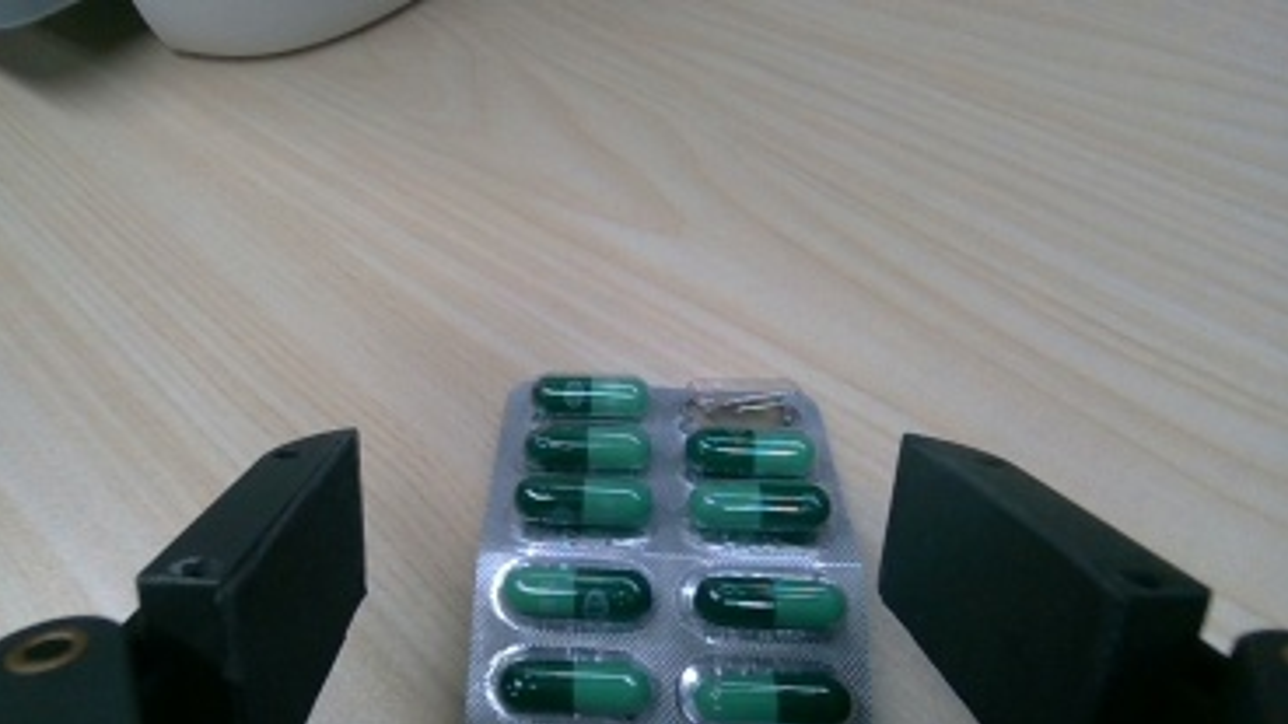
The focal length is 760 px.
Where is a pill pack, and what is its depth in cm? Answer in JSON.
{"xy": [670, 708], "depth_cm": 10.6}
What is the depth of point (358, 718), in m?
0.114
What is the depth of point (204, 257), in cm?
16.6
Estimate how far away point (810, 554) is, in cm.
11.5
